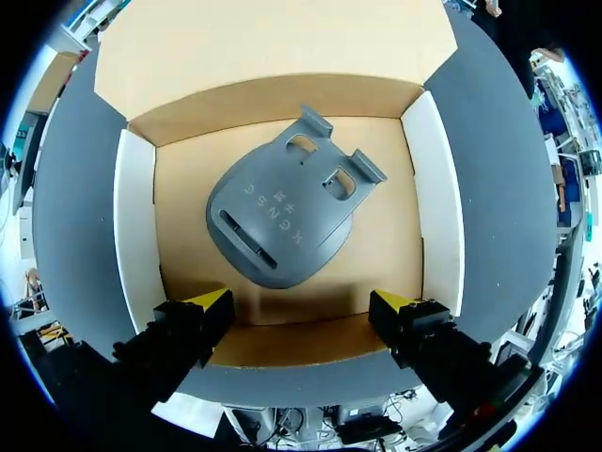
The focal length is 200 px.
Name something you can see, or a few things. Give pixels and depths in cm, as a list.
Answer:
- grey metal phone stand [287,220]: 9.8 cm
- box floor [377,255]: 11.8 cm

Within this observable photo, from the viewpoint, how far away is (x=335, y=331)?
0.336 ft

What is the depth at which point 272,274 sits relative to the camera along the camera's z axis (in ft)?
0.324

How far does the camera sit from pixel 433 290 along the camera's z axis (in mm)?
101

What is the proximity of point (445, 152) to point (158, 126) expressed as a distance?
0.567ft

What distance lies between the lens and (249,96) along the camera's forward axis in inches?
3.63

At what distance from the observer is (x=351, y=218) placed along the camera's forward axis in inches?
4.50

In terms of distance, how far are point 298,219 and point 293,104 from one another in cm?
6.9

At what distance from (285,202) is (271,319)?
2.95 inches

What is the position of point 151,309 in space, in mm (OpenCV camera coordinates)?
(-103, 60, 97)

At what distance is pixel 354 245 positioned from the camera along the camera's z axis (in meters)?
0.117

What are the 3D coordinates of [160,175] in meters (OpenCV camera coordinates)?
(-0.101, -0.033, 0.113)

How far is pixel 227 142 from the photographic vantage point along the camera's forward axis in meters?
0.115

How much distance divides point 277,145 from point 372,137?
0.065 m

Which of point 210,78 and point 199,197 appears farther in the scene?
point 199,197

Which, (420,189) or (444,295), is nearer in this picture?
(444,295)

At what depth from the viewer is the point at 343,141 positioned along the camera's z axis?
118mm
